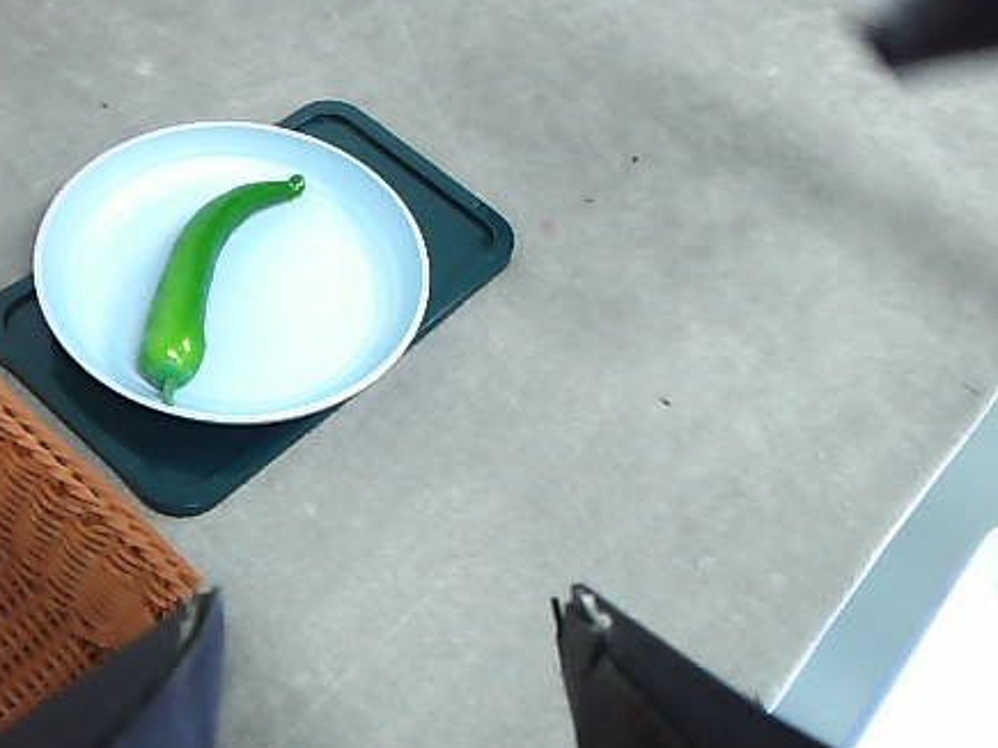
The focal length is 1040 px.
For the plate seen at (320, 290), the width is 20.4 cm.
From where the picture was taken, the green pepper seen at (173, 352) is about 50.1 cm away.
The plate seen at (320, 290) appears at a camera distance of 56.9 cm.
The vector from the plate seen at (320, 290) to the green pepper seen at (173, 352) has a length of 10.2 cm.
